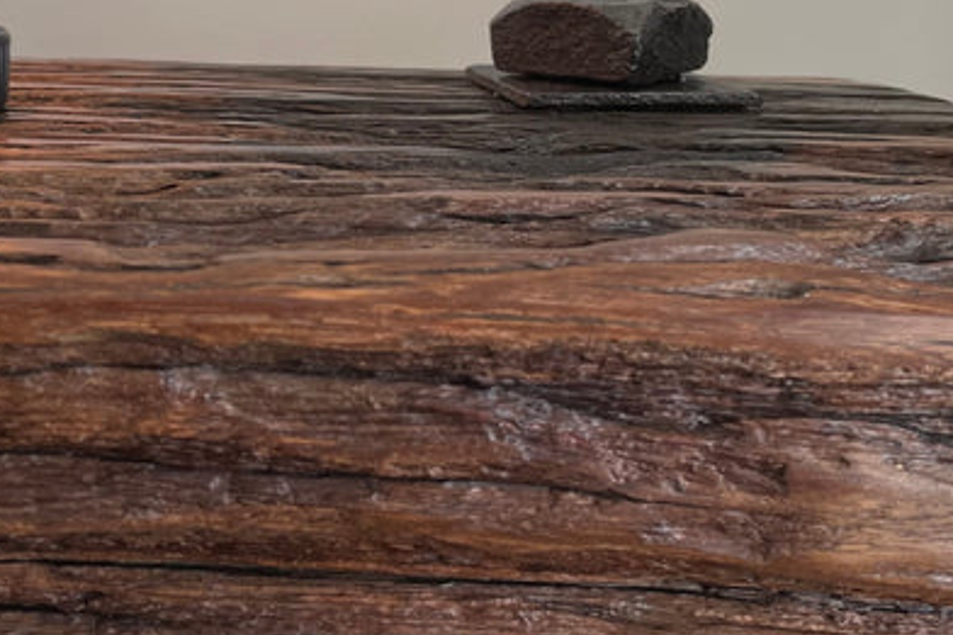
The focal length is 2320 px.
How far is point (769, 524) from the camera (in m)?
0.37
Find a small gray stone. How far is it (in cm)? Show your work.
Pixel: (601, 37)
Endpoints: (489, 37), (708, 37)
Apparent span = 708 - 489 = 219 px
Actual span ≈ 5.2 cm
Distance = focal length * actual span / apparent span = 2320 * 5.2 / 219 = 55.1 cm
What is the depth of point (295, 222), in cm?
40.4
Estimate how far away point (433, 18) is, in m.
0.72
